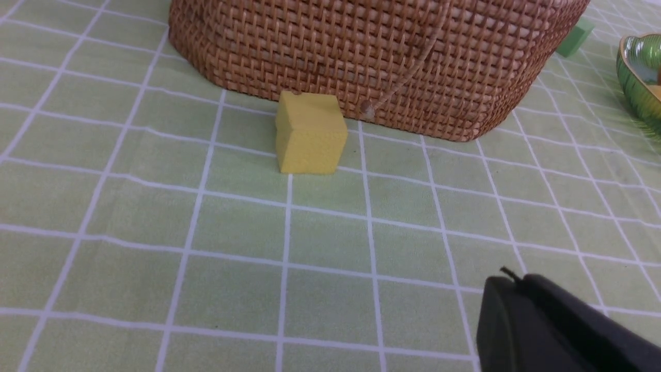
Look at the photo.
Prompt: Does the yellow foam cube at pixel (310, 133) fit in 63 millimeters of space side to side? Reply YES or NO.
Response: YES

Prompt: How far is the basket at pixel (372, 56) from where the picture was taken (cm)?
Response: about 28.9 centimeters

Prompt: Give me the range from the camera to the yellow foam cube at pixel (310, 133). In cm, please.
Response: about 25.6 centimeters

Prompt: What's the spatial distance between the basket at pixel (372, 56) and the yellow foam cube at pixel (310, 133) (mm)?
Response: about 72 millimeters

